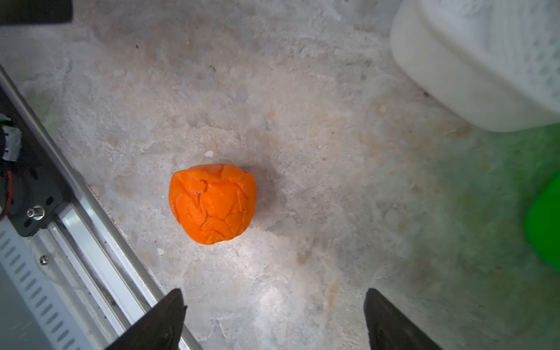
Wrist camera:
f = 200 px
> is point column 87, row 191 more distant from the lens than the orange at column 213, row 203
Yes
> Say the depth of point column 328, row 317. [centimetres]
Approx. 19.3 centimetres
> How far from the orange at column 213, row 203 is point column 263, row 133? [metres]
Approx. 0.091 metres
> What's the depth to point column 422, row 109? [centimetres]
Approx. 18.8 centimetres
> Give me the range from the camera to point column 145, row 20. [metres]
Approx. 0.224 metres
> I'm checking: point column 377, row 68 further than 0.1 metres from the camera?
Yes
